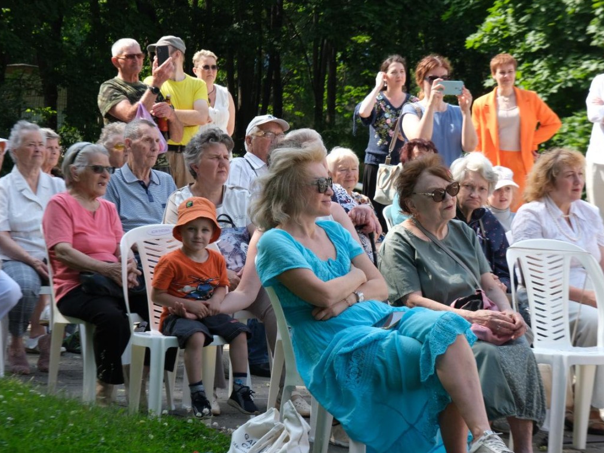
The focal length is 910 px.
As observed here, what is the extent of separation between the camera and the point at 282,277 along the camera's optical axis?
4.27 m

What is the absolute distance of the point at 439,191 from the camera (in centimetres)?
497

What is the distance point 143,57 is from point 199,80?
24.9 inches

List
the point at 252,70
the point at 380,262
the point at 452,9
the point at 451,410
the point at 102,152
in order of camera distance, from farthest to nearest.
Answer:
1. the point at 252,70
2. the point at 452,9
3. the point at 102,152
4. the point at 380,262
5. the point at 451,410

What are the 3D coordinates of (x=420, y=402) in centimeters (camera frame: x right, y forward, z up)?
(53, 406, -78)

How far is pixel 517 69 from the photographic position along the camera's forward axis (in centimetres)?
1317

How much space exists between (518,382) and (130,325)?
7.66 ft

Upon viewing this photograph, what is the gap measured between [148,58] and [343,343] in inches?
656

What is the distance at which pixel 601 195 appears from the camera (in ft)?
28.9

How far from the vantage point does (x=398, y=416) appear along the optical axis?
405 centimetres

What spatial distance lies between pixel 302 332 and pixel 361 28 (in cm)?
1485

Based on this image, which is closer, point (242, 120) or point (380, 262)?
point (380, 262)

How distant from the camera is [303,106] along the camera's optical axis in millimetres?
24157

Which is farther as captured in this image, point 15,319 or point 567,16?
point 567,16

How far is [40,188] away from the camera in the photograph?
23.3ft

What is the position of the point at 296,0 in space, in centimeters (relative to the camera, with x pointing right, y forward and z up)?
(-11, 1949, 483)

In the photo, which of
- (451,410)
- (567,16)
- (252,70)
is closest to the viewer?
(451,410)

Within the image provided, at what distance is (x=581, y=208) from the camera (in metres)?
6.39

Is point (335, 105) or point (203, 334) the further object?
point (335, 105)

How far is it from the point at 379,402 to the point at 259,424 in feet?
1.77

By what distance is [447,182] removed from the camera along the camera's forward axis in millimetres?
5024

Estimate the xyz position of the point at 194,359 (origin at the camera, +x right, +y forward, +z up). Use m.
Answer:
(-0.62, 5.23, -0.76)

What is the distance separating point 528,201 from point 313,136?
1588mm
